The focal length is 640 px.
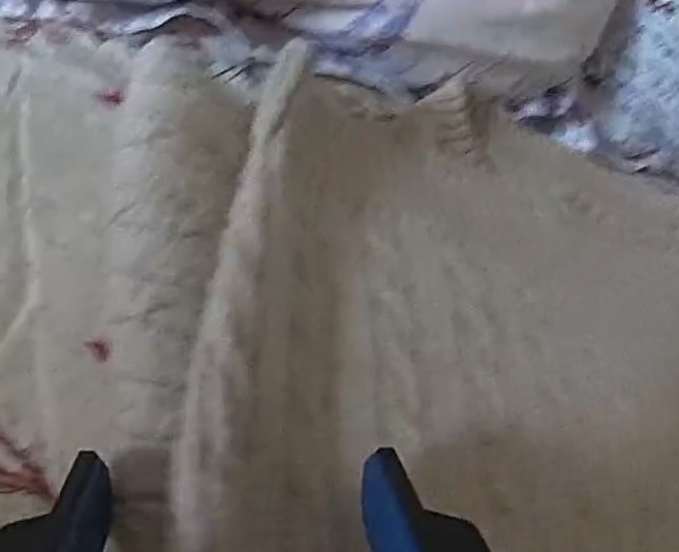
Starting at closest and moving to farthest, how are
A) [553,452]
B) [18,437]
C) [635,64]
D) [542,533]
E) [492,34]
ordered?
[18,437]
[542,533]
[553,452]
[492,34]
[635,64]

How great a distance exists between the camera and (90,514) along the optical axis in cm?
9.4

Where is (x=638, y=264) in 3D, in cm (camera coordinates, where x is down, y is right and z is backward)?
(-0.8, 15.0, -29.4)

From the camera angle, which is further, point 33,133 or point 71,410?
point 33,133

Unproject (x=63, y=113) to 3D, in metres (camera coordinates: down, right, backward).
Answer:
(-0.054, -0.088, -0.187)

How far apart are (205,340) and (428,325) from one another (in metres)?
0.074

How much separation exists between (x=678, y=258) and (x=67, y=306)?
0.318 metres

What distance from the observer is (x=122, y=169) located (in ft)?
0.531

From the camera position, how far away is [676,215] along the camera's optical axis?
1.147 feet

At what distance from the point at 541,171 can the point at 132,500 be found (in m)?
0.245

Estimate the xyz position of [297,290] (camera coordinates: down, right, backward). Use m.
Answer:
(0.004, -0.011, -0.161)

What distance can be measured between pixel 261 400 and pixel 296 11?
166 mm

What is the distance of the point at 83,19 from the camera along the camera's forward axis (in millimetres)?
218

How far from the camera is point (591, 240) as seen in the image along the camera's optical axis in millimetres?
282

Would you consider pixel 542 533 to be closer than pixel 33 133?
Yes

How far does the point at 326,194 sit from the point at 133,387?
90 millimetres

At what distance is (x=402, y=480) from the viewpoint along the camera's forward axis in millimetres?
108

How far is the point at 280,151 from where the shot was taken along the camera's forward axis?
174 mm

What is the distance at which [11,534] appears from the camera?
82 mm

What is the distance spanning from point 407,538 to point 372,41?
0.206m

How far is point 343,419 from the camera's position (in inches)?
5.81

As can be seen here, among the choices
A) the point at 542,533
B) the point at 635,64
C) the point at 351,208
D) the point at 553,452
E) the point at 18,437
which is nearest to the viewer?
the point at 18,437
